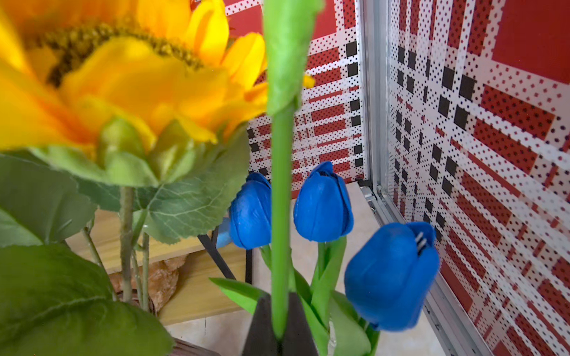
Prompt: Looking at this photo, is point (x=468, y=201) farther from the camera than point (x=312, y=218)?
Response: Yes.

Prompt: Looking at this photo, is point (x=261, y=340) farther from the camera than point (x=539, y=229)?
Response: No.

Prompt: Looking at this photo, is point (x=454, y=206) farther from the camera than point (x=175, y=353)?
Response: Yes.

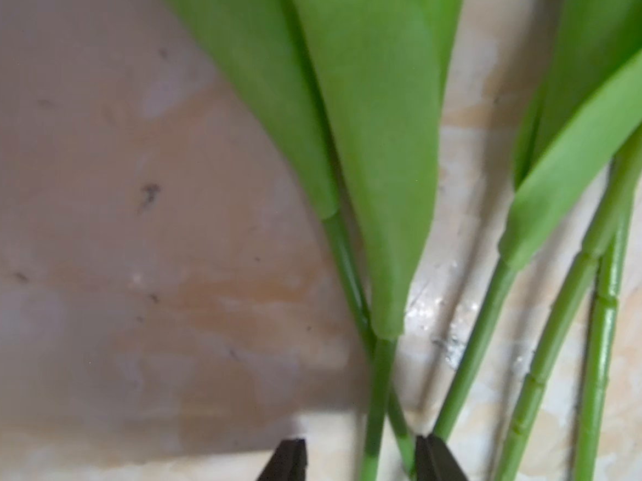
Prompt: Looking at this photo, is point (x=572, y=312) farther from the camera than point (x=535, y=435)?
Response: No.

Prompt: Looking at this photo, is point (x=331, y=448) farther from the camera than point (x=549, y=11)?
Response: Yes.

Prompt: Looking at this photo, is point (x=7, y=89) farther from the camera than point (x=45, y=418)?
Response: No.

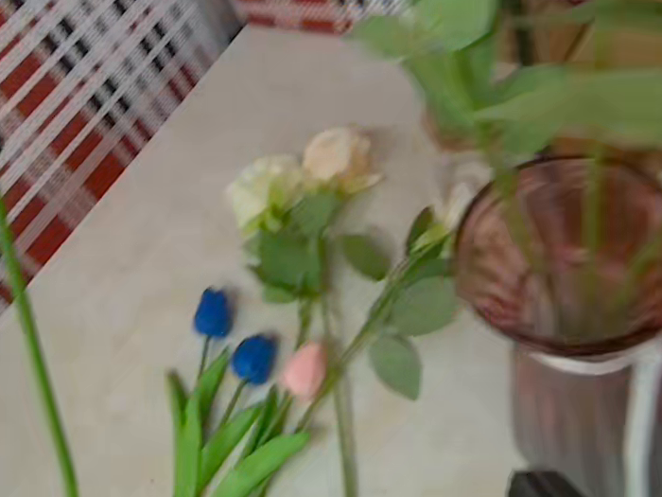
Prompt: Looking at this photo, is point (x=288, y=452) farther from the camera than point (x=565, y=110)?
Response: Yes.

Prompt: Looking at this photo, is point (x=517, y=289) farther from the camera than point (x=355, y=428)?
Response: No.

